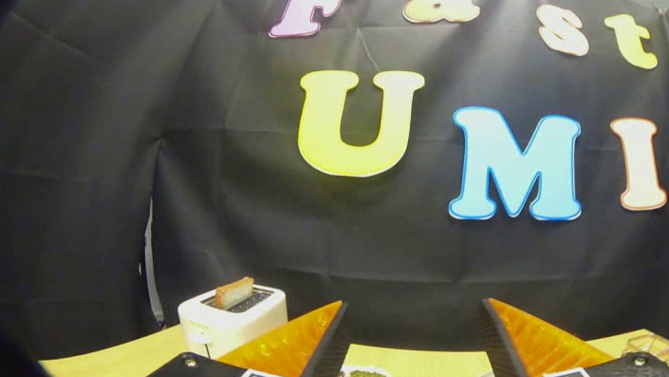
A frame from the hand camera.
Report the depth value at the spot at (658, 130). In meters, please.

0.490 m

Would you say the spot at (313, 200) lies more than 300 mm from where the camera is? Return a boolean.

True

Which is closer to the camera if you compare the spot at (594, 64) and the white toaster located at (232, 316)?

The white toaster located at (232, 316)

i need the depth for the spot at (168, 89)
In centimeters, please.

85.2 cm

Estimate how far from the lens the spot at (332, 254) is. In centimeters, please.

66.9 cm

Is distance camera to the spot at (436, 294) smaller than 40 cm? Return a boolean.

False

